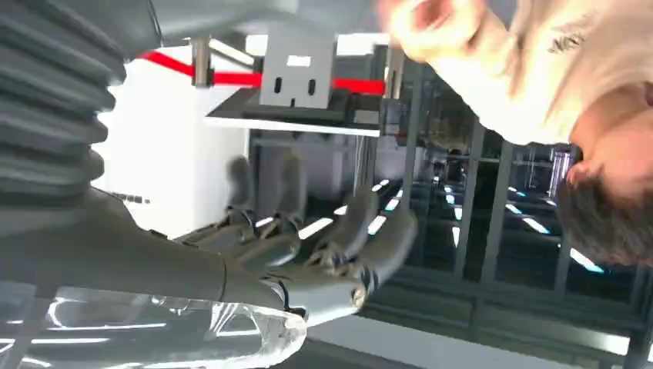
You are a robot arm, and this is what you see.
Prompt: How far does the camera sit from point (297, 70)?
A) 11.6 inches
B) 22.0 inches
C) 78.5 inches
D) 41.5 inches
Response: D

